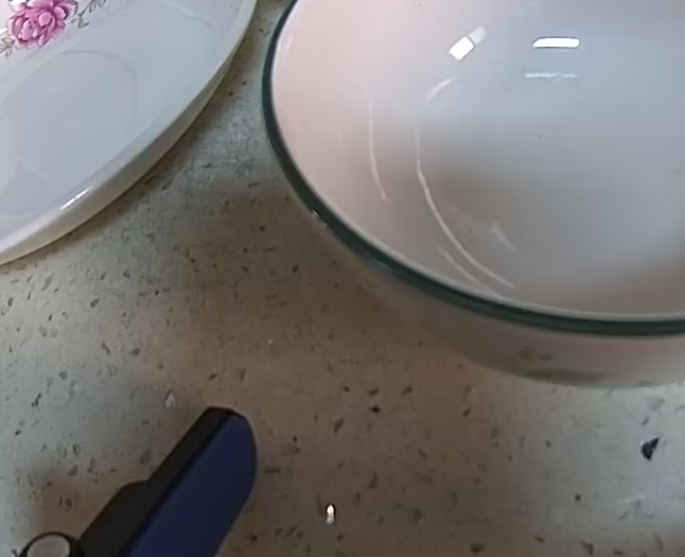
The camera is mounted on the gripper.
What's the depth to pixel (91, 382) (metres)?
0.146 m
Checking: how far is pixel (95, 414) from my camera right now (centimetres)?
14.1 cm
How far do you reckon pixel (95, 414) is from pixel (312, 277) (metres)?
0.060 m
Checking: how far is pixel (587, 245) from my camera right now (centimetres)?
11.7 cm
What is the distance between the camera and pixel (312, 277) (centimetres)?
14.6 cm
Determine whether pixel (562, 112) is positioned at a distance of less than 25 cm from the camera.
yes
